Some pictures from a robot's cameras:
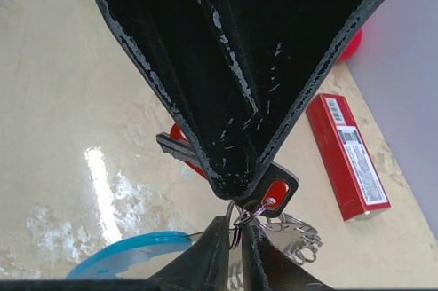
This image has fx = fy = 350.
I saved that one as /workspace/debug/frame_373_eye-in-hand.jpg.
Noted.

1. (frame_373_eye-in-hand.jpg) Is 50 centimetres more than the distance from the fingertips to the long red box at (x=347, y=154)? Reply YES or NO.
YES.
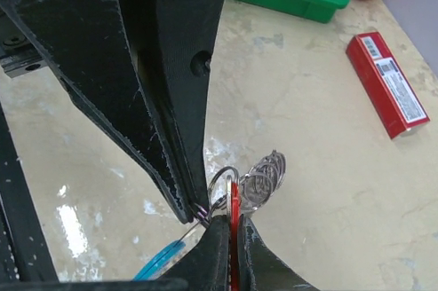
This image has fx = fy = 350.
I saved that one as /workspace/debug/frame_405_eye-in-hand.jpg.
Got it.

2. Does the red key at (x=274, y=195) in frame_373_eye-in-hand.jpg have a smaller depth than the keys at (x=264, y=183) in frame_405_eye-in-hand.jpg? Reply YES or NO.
YES.
